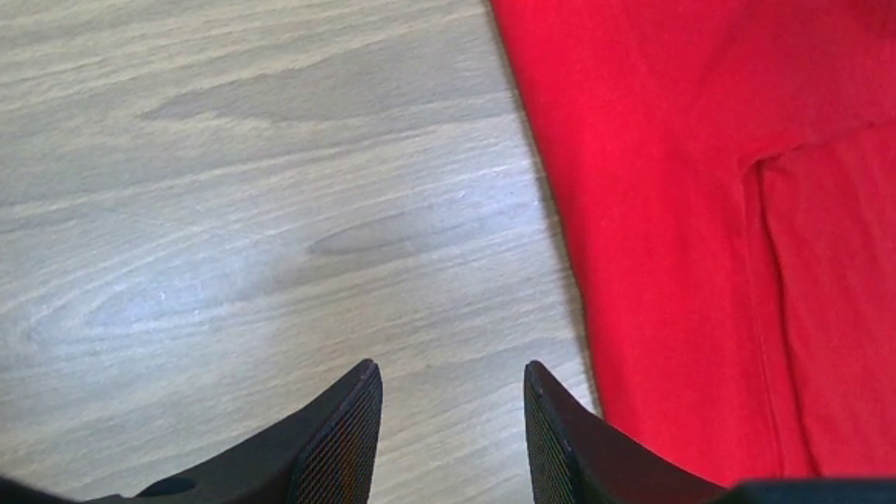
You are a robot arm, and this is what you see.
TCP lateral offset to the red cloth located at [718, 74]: 0.135 m to the right.
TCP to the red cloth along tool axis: 0.209 m.
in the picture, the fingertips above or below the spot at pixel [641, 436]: Above.
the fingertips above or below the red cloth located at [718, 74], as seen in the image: Below.
